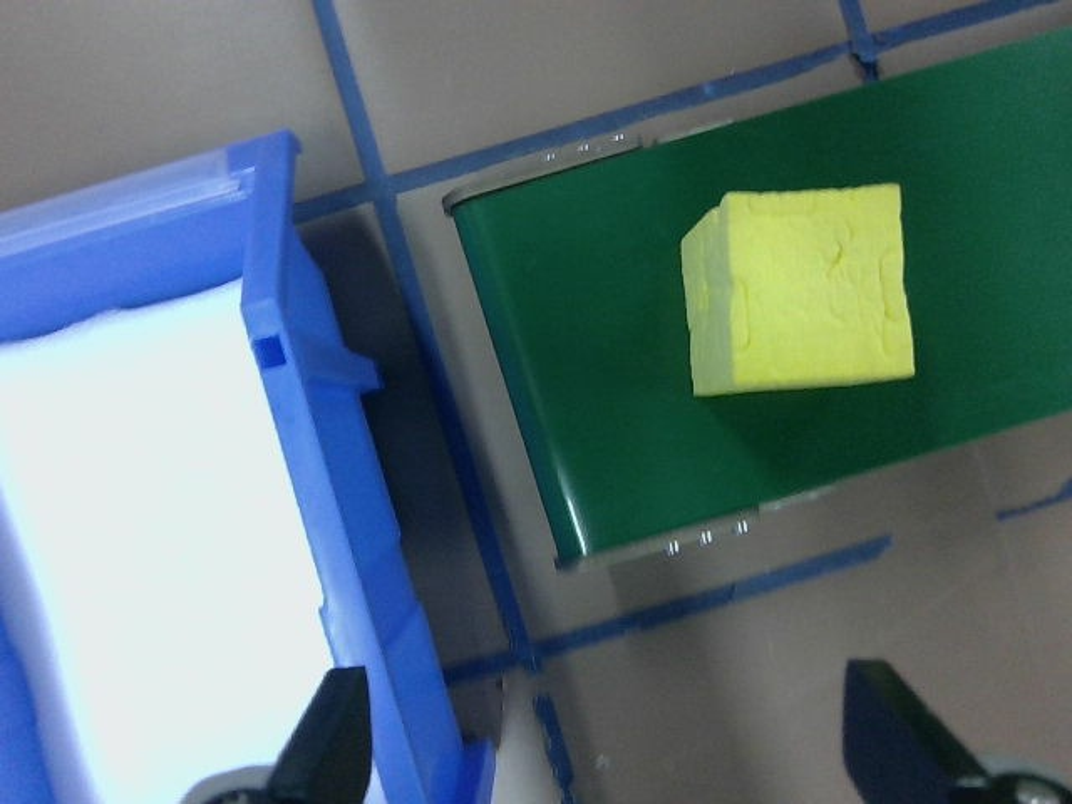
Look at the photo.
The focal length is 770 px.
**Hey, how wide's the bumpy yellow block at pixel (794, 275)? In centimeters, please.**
7.4 centimeters.

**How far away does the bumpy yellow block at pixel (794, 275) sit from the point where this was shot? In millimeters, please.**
244 millimeters.

